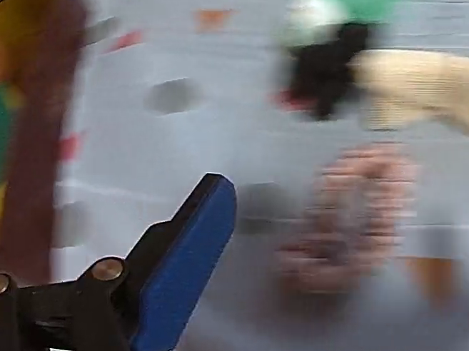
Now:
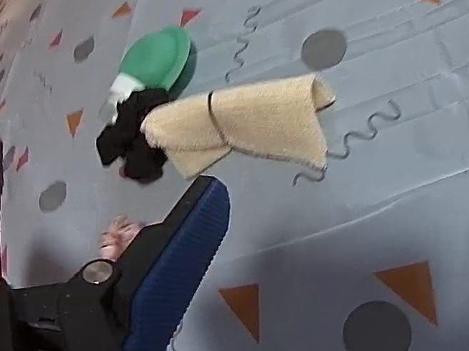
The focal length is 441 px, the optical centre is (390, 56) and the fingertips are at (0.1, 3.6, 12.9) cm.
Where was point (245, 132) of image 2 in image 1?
out of view
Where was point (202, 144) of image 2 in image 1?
[419, 102]
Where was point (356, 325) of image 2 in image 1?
out of view
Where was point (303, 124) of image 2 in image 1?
out of view
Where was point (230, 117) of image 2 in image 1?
out of view
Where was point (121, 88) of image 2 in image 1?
[326, 10]
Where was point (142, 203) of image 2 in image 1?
[310, 140]
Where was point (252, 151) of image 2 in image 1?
out of view
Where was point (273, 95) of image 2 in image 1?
out of view
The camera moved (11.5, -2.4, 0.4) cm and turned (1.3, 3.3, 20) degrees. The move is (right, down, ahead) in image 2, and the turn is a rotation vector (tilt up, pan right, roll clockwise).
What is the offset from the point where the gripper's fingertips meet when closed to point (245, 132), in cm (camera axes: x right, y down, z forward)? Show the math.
Same point in image 1: out of view, so can't triangulate
Depth by eye ≈ 21.6 cm
Right of the camera ≈ -7.5 cm
Down from the camera ≈ 3.9 cm
Offset = (right, down, depth) - fingertips = (-7.5, 3.9, 21.6) - (0.1, 3.6, 12.9) = (-7.6, 0.3, 8.7) cm
Between the fingers? no
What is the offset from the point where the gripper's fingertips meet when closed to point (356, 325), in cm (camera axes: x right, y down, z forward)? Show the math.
Same point in image 1: out of view, so can't triangulate
Depth by eye ≈ 16.5 cm
Right of the camera ≈ -1.5 cm
Down from the camera ≈ 11.7 cm
Offset = (right, down, depth) - fingertips = (-1.5, 11.7, 16.5) - (0.1, 3.6, 12.9) = (-1.6, 8.1, 3.6) cm
Between the fingers? no
